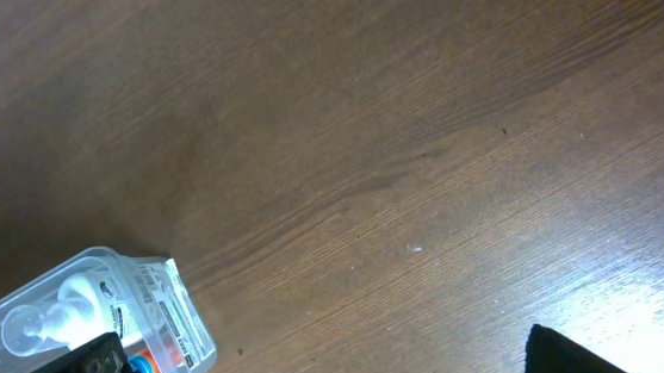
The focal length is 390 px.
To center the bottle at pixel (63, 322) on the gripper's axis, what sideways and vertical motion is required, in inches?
left: 6.3, down: 3.8
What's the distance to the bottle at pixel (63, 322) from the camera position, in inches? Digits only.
9.8
